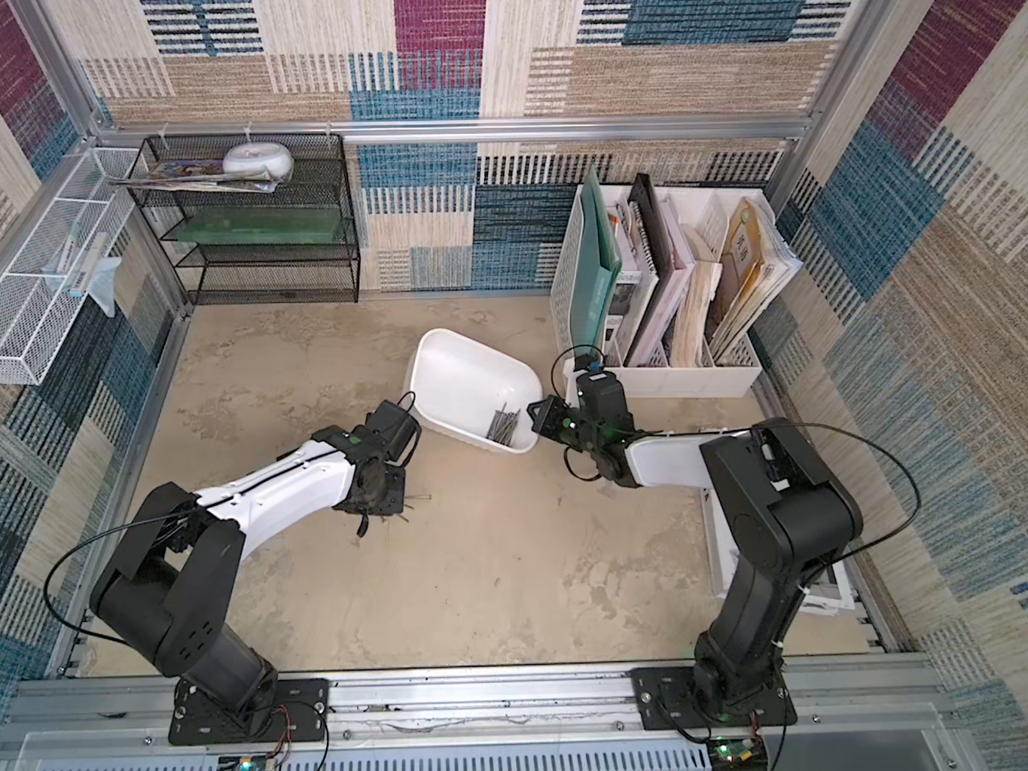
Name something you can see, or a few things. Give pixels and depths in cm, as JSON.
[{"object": "white desktop file organizer", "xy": [659, 293], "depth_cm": 86.9}, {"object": "black wire mesh shelf", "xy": [240, 219], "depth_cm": 108.9}, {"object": "steel nail", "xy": [429, 550], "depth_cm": 90.1}, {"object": "white round device on shelf", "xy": [249, 158], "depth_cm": 91.1}, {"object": "green tray in shelf", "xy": [264, 227], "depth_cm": 96.3}, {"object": "black binder in organizer", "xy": [642, 197], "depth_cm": 94.3}]
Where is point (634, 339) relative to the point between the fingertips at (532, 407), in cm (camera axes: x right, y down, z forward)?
16.4, -11.9, -4.3
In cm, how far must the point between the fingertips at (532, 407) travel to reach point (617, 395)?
23.6
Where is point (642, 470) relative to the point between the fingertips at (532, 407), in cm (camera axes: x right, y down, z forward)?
8.7, 4.9, -29.0
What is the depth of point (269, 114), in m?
0.942
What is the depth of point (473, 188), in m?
1.076
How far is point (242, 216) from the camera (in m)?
1.088
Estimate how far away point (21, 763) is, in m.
0.716
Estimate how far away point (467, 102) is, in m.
0.941
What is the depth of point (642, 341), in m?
0.953
